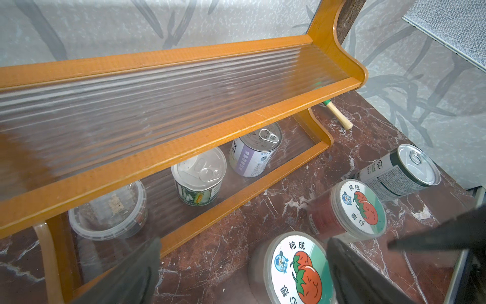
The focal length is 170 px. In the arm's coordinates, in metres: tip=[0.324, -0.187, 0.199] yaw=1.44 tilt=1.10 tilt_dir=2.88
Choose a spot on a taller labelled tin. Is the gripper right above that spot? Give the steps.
Taller labelled tin: at (404, 172)
Going straight down, the gripper lands at: (212, 267)
Gap right in the picture ≈ 0.294 m
Gap up in the picture ≈ 0.120 m
Picture right, in the arm's axes = (cos(yaw), sin(yaw)) = (cos(1.44), sin(1.44)) = (0.130, 0.991)
Picture up, in the arm's axes = (-sin(yaw), cos(yaw)) = (-0.991, 0.130)
Move = gap right * picture right + gap up * picture up = 0.294 * (0.130, 0.991) + 0.120 * (-0.991, 0.130) = (-0.081, 0.307) m
Goal = tip + move = (0.324, -0.187) + (-0.081, 0.307) = (0.243, 0.120) m
Length of the move = sqrt((-0.081)^2 + 0.307^2) = 0.318 m
Lined up (within 0.02 m)? 0.318 >= 0.02, so no
